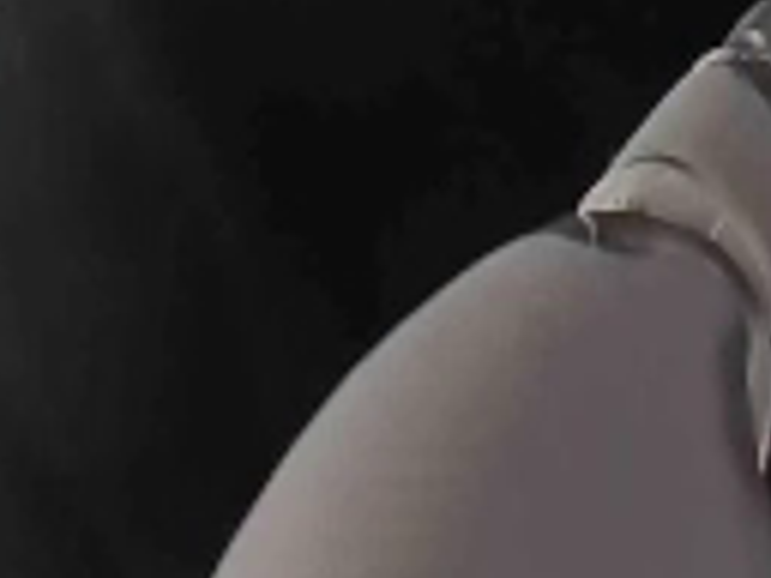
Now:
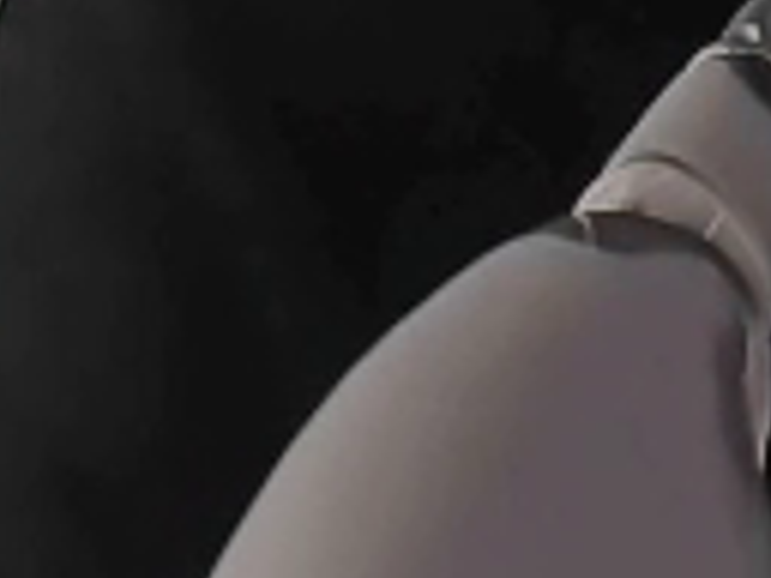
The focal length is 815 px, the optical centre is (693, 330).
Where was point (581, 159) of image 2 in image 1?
[576, 159]
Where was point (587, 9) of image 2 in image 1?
[571, 13]
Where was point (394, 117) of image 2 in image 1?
[377, 117]
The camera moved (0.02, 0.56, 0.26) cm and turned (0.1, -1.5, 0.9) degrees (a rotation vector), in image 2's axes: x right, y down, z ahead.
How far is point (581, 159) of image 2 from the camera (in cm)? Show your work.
In image 1: (576, 159)
Lens distortion: too large to triangulate
Depth ≈ 59.6 cm
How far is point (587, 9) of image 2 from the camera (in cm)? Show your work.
In image 1: (571, 13)
Lens distortion: too large to triangulate
Depth ≈ 61.6 cm
